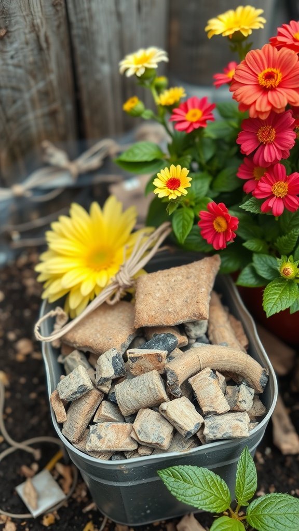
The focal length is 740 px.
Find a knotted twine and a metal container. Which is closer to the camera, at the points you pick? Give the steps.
Knotted twine: pixel (116, 283), depth: about 74.1 cm
Metal container: pixel (139, 474), depth: about 65.5 cm
Depths: 65.5 < 74.1
Closer: metal container
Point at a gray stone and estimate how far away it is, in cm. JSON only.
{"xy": [75, 384], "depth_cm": 66.9}
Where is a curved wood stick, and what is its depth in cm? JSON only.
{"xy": [216, 363], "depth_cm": 68.3}
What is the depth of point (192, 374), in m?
0.680
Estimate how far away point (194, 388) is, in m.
0.668
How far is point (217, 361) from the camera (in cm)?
68.3
